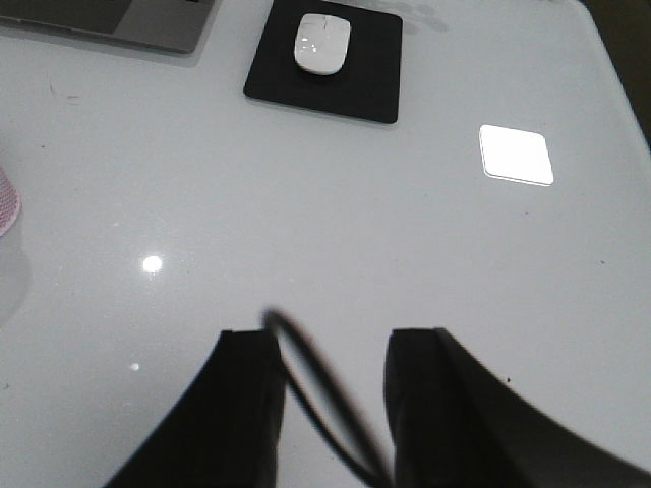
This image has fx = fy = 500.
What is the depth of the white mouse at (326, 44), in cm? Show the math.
Physical size ~ 5.8 cm
Edges: (295, 40), (347, 48)
Apparent size = sqrt((347 - 295)**2 + (48 - 40)**2) = 53 px
Depth = focal length * physical size / apparent size = 500 * 5.8 / 53 = 54.7 cm
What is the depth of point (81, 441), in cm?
31.3
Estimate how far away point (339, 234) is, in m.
0.43
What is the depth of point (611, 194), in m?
0.51
